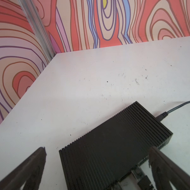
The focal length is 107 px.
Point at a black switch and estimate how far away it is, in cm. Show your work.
Position in the image: (116, 139)
Edge pixels: (65, 181), (159, 121)
Apparent size = sqrt((159 - 65)^2 + (181 - 121)^2) = 112 px
Actual size: about 13.9 cm
Distance = focal length * actual size / apparent size = 107 * 13.9 / 112 = 13.3 cm
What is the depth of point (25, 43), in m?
0.378
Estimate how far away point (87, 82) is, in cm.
28.6
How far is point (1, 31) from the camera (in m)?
0.306
